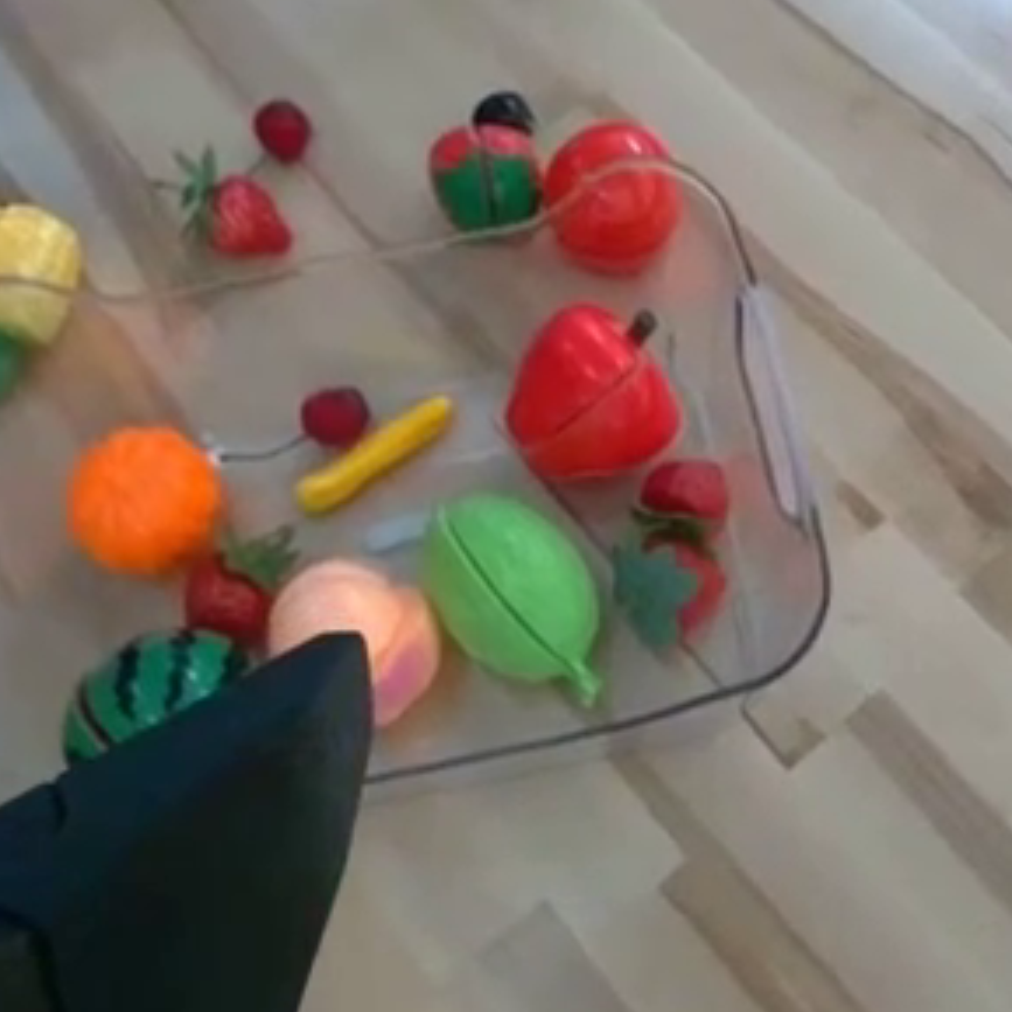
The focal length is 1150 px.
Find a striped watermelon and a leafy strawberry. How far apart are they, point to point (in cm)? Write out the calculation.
Striped watermelon: at (166, 670), depth ≈ 34.9 cm
Leafy strawberry: at (674, 583), depth ≈ 37.4 cm
Difference across the image ≈ 15.8 cm
Depth difference = 37.4 - 34.9 = 2.5 cm
Distance = sqrt(difference across the image^2 + depth difference^2) = sqrt(15.8^2 + 2.5^2) = 16.0 cm
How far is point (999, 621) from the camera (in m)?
0.40
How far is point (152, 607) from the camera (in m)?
0.41
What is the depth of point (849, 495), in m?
0.42
